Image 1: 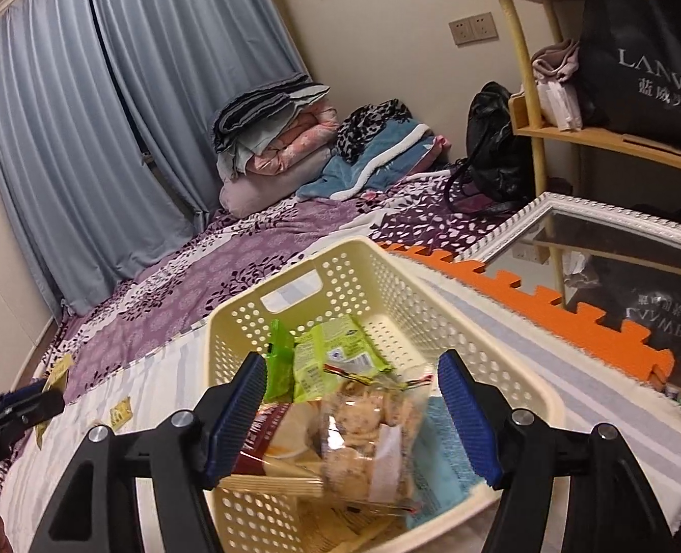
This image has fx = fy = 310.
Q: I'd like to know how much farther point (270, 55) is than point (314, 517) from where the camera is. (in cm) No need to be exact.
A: 123 centimeters
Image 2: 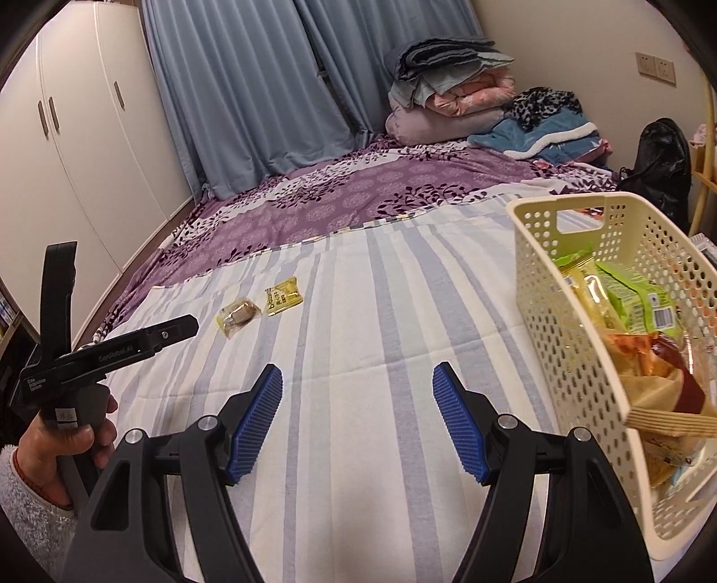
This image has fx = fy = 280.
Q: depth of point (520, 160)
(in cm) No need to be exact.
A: 80 centimeters
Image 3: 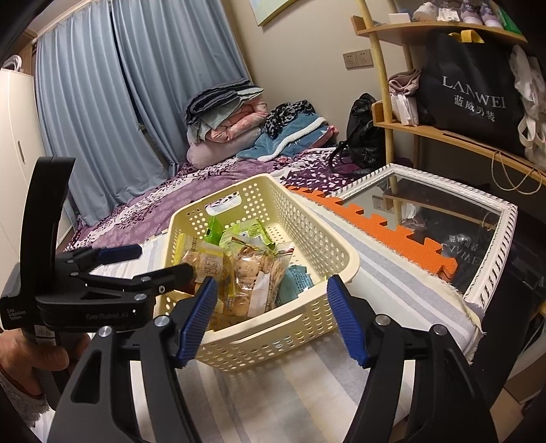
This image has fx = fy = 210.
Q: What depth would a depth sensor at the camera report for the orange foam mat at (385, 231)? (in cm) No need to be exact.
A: 32 centimeters
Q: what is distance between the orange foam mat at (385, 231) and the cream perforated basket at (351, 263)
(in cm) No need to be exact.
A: 20 centimeters
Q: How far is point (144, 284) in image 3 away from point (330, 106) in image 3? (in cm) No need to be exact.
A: 126 centimeters
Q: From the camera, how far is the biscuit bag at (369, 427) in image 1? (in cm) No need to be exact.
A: 17 centimeters
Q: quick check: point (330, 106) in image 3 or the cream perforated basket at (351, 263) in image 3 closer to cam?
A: the cream perforated basket at (351, 263) in image 3
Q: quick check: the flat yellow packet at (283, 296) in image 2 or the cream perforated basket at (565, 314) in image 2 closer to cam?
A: the cream perforated basket
